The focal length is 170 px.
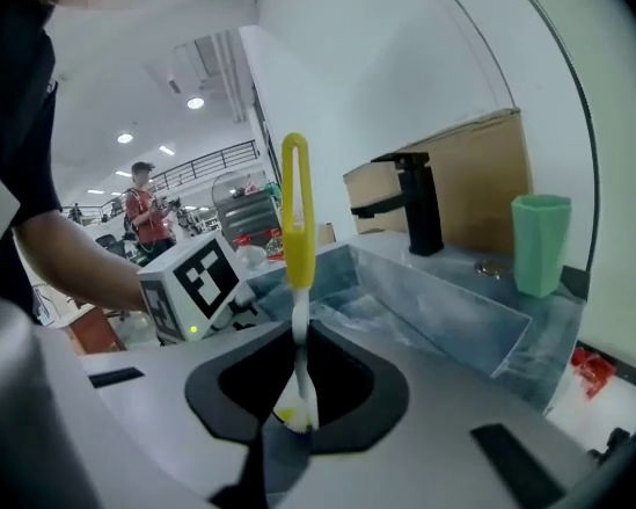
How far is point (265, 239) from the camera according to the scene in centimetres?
137.1

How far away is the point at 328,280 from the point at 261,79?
2.360 m

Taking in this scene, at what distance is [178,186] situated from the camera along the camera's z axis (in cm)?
467.8

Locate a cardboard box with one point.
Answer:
(481, 175)

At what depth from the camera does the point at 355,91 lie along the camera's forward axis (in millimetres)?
401

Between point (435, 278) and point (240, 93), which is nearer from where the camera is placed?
point (435, 278)

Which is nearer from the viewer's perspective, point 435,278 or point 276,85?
point 435,278

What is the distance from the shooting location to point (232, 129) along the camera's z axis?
4.464 meters

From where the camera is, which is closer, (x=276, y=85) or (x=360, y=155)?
(x=360, y=155)

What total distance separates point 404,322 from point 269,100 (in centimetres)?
219.5

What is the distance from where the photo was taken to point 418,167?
0.232m

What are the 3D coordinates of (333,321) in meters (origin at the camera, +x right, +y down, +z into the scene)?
(0.036, 0.156, 0.394)

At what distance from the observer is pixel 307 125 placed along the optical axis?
843mm

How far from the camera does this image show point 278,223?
56.91 inches

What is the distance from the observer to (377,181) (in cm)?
48.4

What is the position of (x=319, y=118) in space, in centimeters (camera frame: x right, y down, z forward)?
(1.5, -65.4, 69.1)

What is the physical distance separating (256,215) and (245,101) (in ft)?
16.732

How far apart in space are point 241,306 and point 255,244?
1.255 m

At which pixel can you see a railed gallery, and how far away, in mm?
[213,158], 4860 mm
